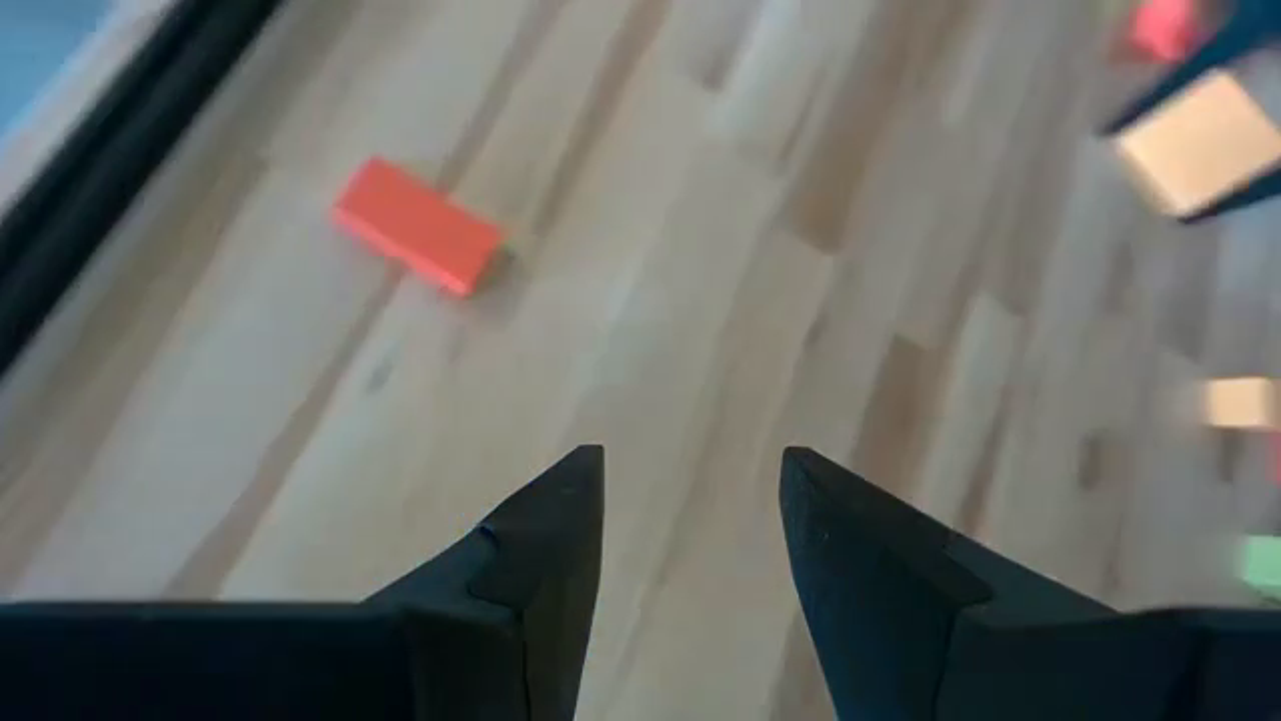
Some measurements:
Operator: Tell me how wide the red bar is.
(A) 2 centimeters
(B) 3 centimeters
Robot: B
